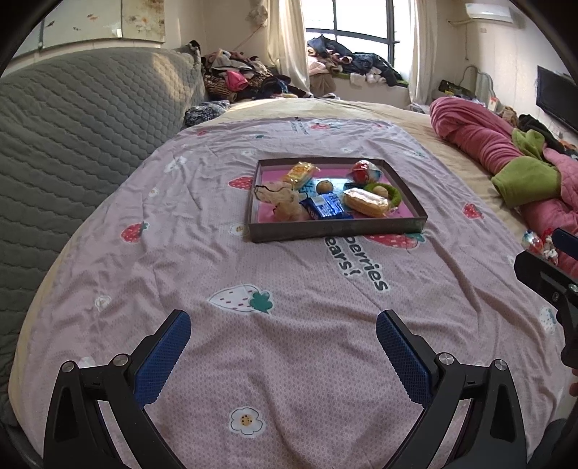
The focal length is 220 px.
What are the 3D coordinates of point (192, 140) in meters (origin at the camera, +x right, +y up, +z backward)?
(-0.335, 0.385, -0.690)

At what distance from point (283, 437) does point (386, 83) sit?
3.27 meters

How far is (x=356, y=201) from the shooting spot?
0.36 meters

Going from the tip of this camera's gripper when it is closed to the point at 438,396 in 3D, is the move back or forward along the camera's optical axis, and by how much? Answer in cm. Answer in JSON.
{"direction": "back", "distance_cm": 8.5}

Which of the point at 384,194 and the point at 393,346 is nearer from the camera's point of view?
the point at 393,346

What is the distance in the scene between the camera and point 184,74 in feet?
3.22

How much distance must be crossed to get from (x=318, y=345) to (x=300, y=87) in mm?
2545

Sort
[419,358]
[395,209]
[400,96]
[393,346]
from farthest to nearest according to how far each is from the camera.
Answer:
1. [400,96]
2. [395,209]
3. [393,346]
4. [419,358]

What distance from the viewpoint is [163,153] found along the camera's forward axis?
621 millimetres

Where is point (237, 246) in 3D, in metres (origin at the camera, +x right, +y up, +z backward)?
(-0.073, 0.001, -0.333)

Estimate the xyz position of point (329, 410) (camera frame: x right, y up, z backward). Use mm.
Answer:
(40, -149, -162)

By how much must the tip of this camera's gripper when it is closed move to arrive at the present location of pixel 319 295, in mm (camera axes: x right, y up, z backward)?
(41, -23, -133)

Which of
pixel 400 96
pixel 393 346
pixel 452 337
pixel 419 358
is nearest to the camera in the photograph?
pixel 419 358

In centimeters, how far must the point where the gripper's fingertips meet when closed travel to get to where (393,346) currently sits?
6.7

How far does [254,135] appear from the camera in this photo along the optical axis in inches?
26.75

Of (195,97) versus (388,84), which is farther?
(388,84)

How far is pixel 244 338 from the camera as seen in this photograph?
0.22 meters

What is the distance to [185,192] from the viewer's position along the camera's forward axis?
454mm

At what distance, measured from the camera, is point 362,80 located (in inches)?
82.50

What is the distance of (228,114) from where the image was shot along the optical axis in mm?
1123

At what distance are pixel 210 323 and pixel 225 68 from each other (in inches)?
79.36

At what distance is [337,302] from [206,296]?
161mm

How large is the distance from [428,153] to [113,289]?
2.962ft

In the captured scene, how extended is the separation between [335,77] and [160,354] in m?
3.03

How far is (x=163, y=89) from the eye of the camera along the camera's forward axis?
0.80 meters

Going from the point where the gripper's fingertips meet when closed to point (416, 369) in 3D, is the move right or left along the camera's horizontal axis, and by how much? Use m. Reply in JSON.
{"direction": "right", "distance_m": 0.051}

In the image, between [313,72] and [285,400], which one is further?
[313,72]
